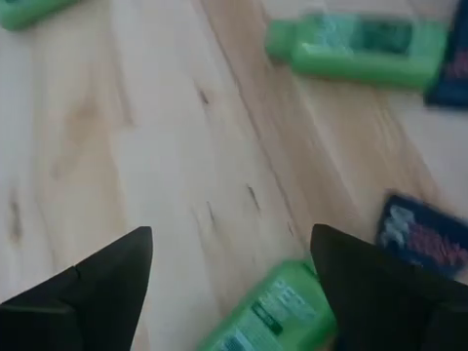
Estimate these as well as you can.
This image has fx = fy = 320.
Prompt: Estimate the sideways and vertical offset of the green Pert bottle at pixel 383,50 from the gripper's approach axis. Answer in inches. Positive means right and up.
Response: +3.4, +2.5

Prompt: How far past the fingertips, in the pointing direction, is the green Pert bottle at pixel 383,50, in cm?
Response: 8.9

